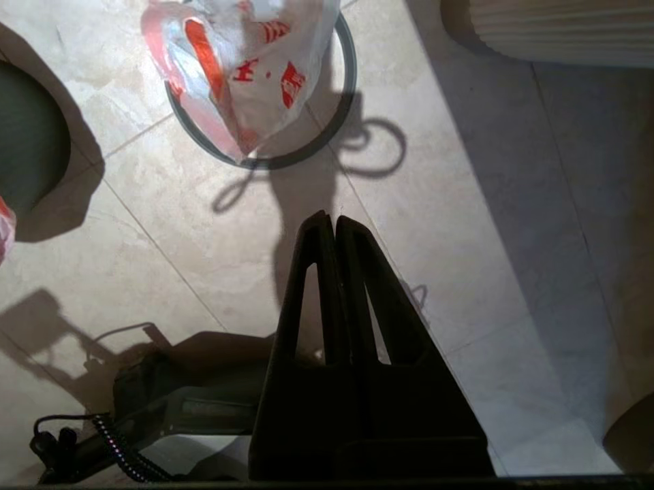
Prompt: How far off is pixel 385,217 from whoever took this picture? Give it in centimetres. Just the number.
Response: 70.8

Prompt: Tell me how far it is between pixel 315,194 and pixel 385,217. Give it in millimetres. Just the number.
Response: 121

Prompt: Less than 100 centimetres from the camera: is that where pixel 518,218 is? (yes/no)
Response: yes

